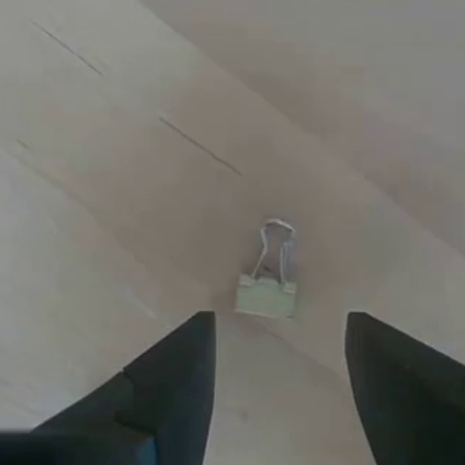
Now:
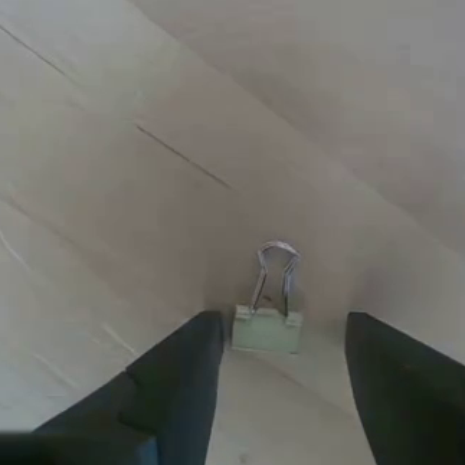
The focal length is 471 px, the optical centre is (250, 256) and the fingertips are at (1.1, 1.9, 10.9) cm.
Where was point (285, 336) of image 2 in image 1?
[282, 301]
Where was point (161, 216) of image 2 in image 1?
[180, 198]
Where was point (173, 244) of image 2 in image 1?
[189, 222]
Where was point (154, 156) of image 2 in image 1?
[174, 146]
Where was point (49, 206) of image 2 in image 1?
[86, 188]
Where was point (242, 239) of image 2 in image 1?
[247, 218]
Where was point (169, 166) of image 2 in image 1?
[187, 154]
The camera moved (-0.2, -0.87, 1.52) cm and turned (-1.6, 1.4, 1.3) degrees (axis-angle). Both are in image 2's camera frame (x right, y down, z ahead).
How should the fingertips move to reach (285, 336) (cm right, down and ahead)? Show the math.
In image 1: (282, 301)
Lens distortion: small
Corrected for the turn = (282, 301) rotated by (1.6, -1.4, -1.3) degrees = (271, 287)
Shift in y = 287 − 336 = -49 px
Pixels from centre = 287 − 256 = 31 px
Depth = (focal length × move down − pixels from centre × move ahead) ÷ shift = (471 × (-0.87) − 31 × 1.52) ÷ (-49) = (-409.77 − 47.12) ÷ (-49) = -456.89 ÷ (-49) = 9.3 cm
Right of the camera = (x − centre x) × depth ÷ focal length = (285 − 250) × 9.3 ÷ 471 = 0.7 cm
Down from the camera = (y − centre y) × depth ÷ focal length = (336 − 256) × 9.3 ÷ 471 = 1.6 cm
From the fingertips = (right, down, depth) − fingertips = (0.7, 1.6, 9.3) − (1.1, 1.9, 10.9) = (-0.4, -0.3, -1.6) cm
Would closing now pinch that exact spot? yes
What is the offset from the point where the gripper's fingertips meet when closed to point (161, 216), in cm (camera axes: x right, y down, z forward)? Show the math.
In image 1: (180, 198)
Lens distortion: small
Corrected for the turn = (180, 198) rotated by (1.6, -1.4, -1.3) degrees = (166, 186)
Shift in y = 186 − 216 = -30 px
Pixels from centre = 186 − 256 = -70 px
Depth = (focal length × move down − pixels from centre × move ahead) ÷ shift = (471 × (-0.87) − (-70) × 1.52) ÷ (-30) = (-409.77 − (-106.4)) ÷ (-30) = -303.37 ÷ (-30) = 10.1 cm
Right of the camera = (x − centre x) × depth ÷ focal length = (161 − 250) × 10.1 ÷ 471 = -1.9 cm
Down from the camera = (y − centre y) × depth ÷ focal length = (216 − 256) × 10.1 ÷ 471 = -0.9 cm
From the fingertips = (right, down, depth) − fingertips = (-1.9, -0.9, 10.1) − (1.1, 1.9, 10.9) = (-3.0, -2.8, -0.8) cm
Would closing now pinch that exact spot? no
